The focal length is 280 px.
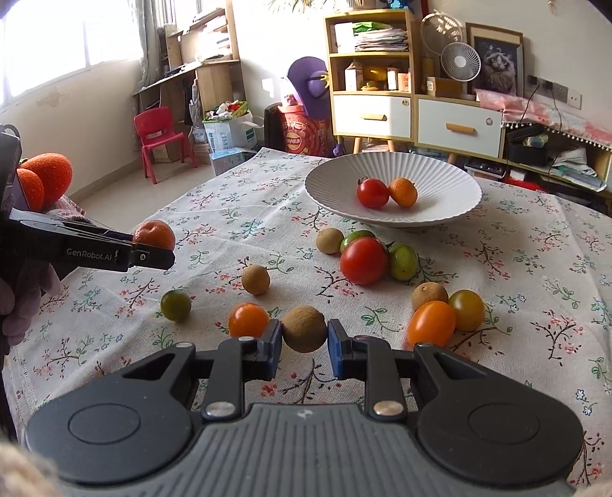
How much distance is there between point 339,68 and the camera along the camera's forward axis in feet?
3.619

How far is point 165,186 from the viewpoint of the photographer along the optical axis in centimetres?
158.9

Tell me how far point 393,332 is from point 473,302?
6.2cm

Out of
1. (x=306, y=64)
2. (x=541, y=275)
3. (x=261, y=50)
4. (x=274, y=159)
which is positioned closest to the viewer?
(x=541, y=275)

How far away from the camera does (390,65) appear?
108.4cm

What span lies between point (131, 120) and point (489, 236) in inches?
106.19

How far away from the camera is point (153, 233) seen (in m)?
0.224

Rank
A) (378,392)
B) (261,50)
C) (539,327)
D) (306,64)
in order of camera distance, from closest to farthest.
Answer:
(378,392), (539,327), (306,64), (261,50)

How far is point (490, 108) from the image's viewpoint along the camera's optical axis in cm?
82.0

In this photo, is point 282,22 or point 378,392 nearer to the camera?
point 378,392

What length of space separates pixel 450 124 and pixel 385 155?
83.9 cm

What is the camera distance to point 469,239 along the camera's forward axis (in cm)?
27.0

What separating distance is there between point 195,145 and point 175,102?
0.468 metres

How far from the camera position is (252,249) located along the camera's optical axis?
11.88 inches

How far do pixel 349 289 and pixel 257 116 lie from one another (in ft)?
6.069

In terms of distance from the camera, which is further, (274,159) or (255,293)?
(274,159)

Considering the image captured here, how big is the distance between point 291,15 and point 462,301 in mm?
1774

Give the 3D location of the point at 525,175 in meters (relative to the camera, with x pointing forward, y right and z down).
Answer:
(0.891, 0.939, -0.357)

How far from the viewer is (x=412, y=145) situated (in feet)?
3.891

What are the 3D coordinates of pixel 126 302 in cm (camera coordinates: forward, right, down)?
(25.2, -18.4, 4.4)

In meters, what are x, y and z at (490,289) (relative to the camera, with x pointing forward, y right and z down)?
(0.207, 0.162, 0.026)

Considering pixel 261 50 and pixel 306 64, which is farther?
pixel 261 50

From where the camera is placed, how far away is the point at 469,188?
29.0 cm
